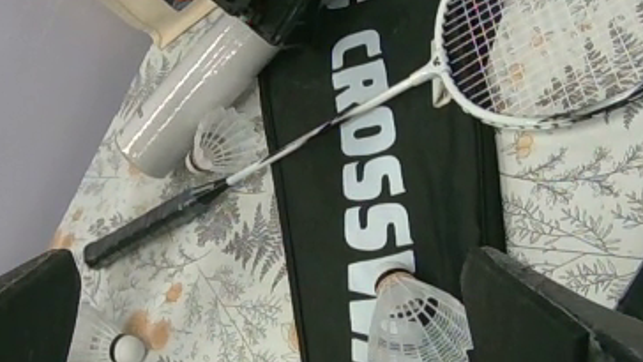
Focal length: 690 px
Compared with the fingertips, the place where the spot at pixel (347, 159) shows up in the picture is higher.
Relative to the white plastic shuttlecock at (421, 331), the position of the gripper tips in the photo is higher.
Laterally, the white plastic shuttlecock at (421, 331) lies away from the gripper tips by 9 centimeters to the right.
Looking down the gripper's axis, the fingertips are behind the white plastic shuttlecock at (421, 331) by 12 centimeters.
